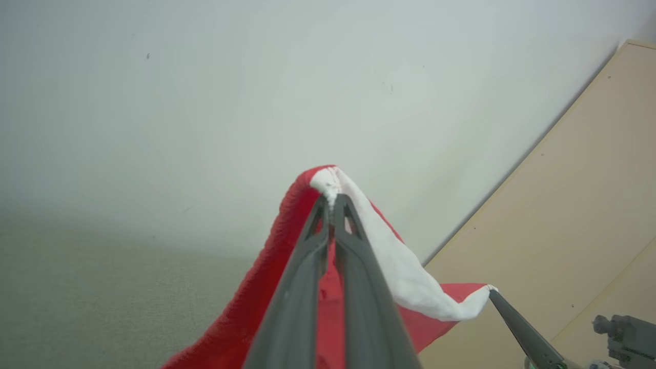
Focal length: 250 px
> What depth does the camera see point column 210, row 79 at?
17.7 inches
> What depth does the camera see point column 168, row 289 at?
13.8 inches
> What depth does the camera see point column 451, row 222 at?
39.0 inches
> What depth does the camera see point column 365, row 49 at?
22.6 inches
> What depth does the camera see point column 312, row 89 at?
22.1 inches
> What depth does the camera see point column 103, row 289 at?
11.4 inches
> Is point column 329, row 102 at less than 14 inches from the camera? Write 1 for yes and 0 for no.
0
